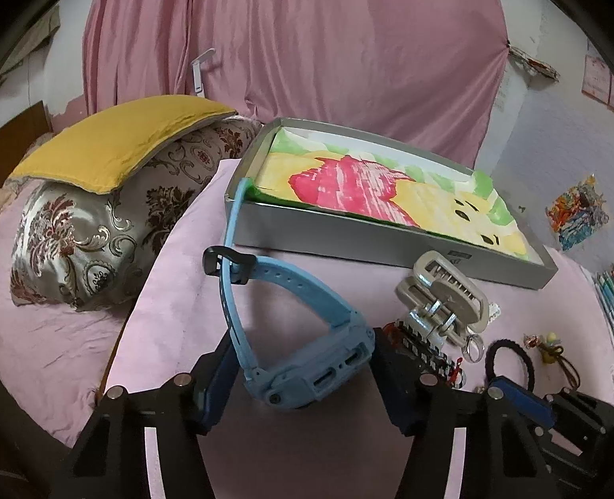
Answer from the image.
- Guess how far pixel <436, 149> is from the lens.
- 44.9 inches
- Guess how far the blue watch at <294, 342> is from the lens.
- 4.9 inches
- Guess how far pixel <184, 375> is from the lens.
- 2.8 inches
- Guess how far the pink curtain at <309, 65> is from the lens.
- 36.9 inches
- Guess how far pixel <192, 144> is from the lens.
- 21.3 inches
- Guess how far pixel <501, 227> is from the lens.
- 10.5 inches
